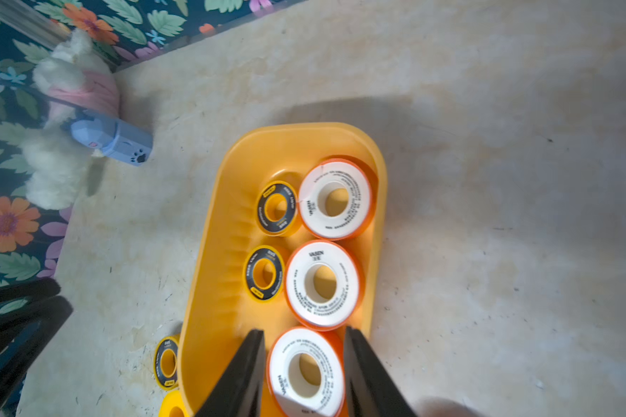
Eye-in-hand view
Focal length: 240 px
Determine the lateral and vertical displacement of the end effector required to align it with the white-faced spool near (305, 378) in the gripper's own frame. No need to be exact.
10 millimeters right, then 138 millimeters down

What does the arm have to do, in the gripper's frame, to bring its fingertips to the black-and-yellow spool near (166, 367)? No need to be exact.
155 millimeters left, then 201 millimeters down, then 112 millimeters forward

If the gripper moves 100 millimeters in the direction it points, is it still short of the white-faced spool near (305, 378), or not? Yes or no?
no

